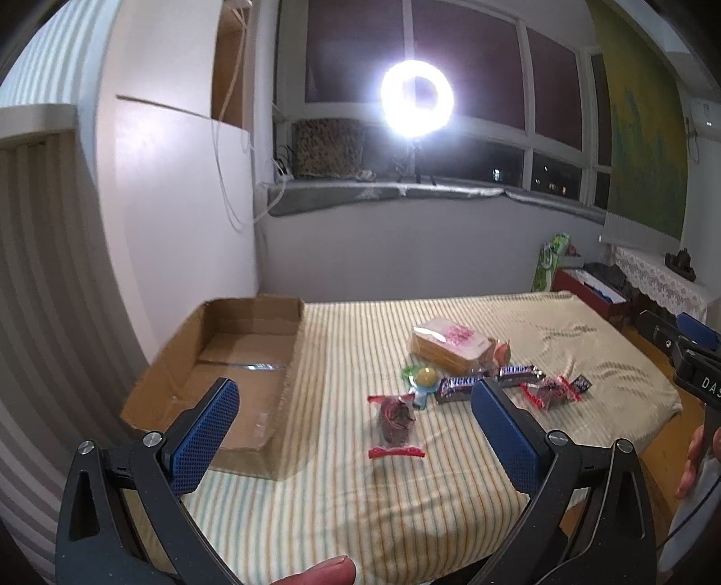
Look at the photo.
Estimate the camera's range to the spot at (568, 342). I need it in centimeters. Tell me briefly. That's 38.3 cm.
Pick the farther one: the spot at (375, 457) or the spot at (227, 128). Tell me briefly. Farther: the spot at (227, 128)
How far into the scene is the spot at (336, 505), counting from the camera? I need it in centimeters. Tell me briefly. 18.7 cm from the camera.
